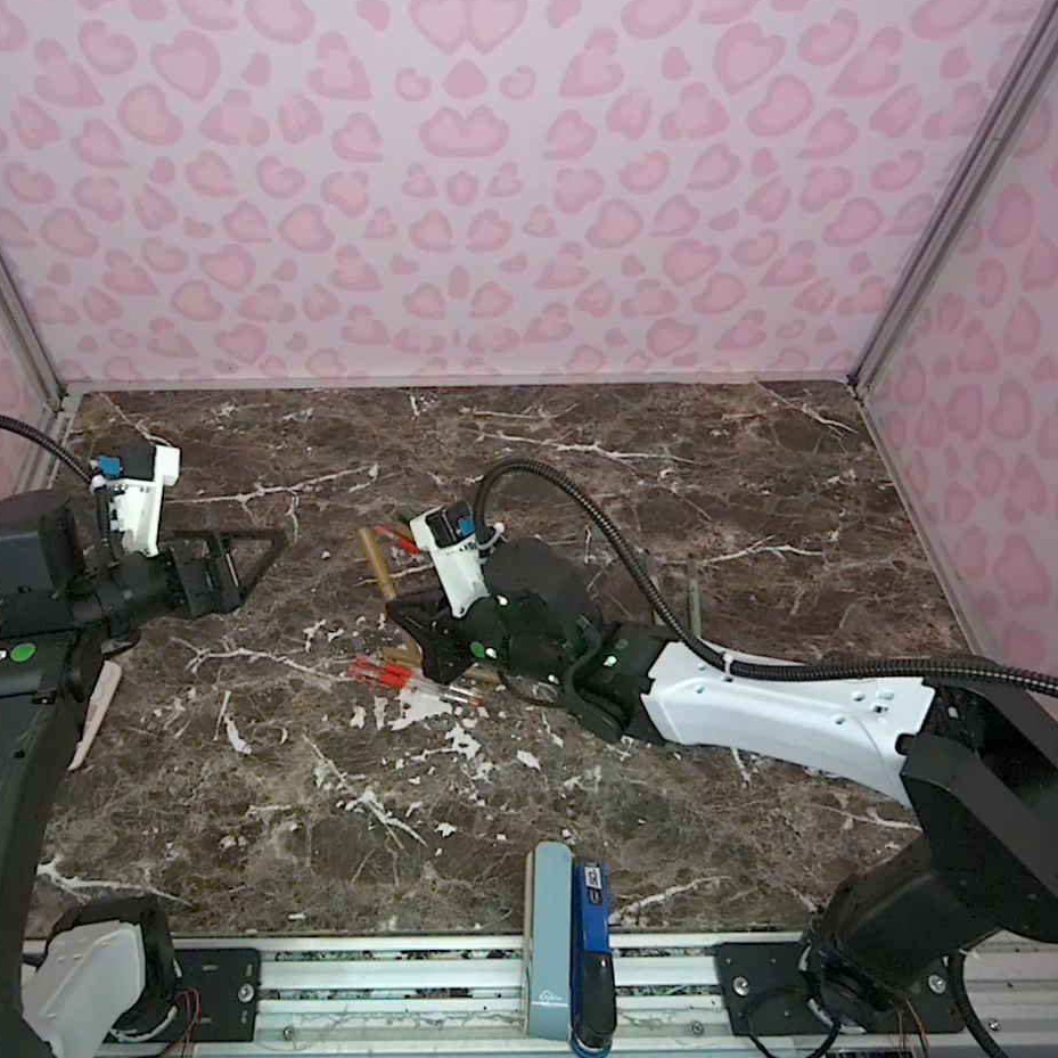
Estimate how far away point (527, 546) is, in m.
0.663
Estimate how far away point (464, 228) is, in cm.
107.9
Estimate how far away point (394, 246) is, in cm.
109.7
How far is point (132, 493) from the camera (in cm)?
68.6
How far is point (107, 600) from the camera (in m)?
0.644
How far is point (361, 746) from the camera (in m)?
0.898
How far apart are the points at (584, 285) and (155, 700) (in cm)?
74.5
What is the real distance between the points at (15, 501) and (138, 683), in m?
0.393
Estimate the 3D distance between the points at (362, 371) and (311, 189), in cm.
30.3
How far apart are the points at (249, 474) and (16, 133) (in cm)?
48.6
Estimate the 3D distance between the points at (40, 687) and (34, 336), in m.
0.770
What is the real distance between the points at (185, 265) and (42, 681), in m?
0.699
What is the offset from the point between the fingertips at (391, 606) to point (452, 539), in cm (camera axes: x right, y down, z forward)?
5.4, -7.5, -10.5
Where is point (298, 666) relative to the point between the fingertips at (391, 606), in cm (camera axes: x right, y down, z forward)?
-10.7, 9.3, 13.9
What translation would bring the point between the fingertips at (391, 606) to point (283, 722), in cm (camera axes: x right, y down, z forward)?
-11.9, 14.2, 9.7
